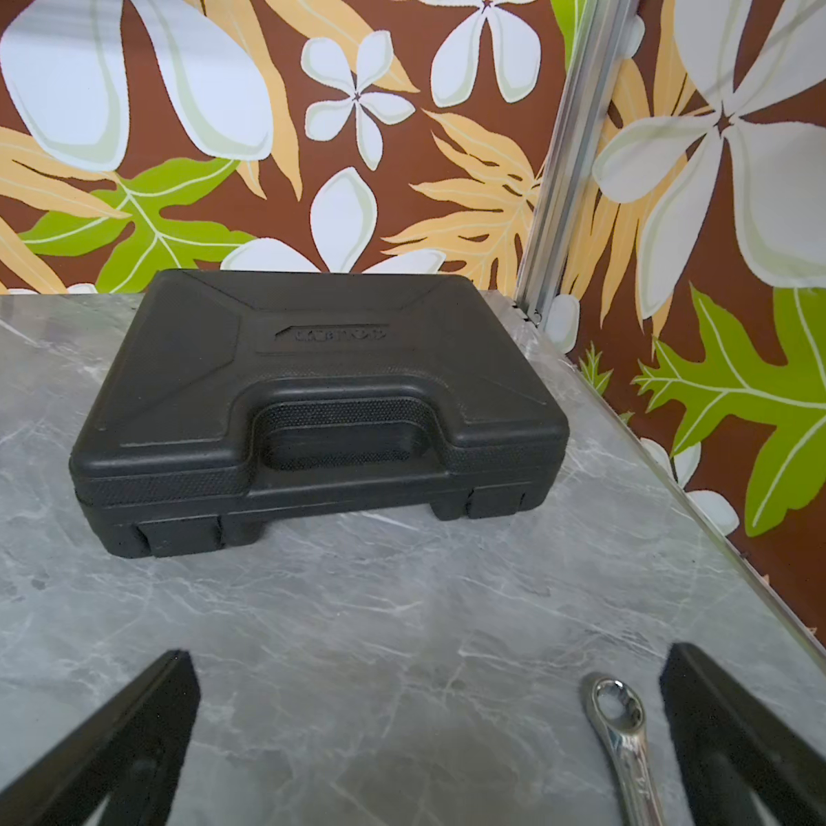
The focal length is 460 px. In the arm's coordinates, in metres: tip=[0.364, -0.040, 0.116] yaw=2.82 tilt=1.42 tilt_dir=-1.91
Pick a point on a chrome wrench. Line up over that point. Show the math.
Chrome wrench: pixel (623, 729)
Going straight down, the gripper lands: below the picture
Gap right in the picture ~ 0.094 m
Gap up in the picture ~ 0.035 m
Picture right, in the arm's axes = (cos(yaw), sin(yaw)) = (cos(2.82), sin(2.82)) = (-0.949, 0.316)
Picture up, in the arm's axes = (-sin(yaw), cos(yaw)) = (-0.316, -0.949)
Move = gap right * picture right + gap up * picture up = 0.094 * (-0.949, 0.316) + 0.035 * (-0.316, -0.949) = (-0.100, -0.004) m
New position = tip + move = (0.364, -0.040) + (-0.100, -0.004) = (0.264, -0.044) m
Distance to move = sqrt((-0.100)**2 + (-0.004)**2) = 0.100 m
Lined up before moving (within 0.02 m)? 0.100 >= 0.02, so no
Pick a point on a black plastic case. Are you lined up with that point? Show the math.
Black plastic case: pixel (317, 402)
Going straight down, the gripper lands: below the picture
Gap right in the picture ~ -0.048 m
Gap up in the picture ~ 0.147 m
Picture right, in the arm's axes = (cos(yaw), sin(yaw)) = (cos(2.82), sin(2.82)) = (-0.949, 0.316)
Picture up, in the arm's axes = (-sin(yaw), cos(yaw)) = (-0.316, -0.949)
Move = gap right * picture right + gap up * picture up = -0.048 * (-0.949, 0.316) + 0.147 * (-0.316, -0.949) = (-0.001, -0.155) m
New position = tip + move = (0.364, -0.040) + (-0.001, -0.155) = (0.363, -0.195) m
Distance to move = sqrt((-0.001)**2 + (-0.155)**2) = 0.155 m
Lined up (within 0.02 m)? 0.155 >= 0.02, so no
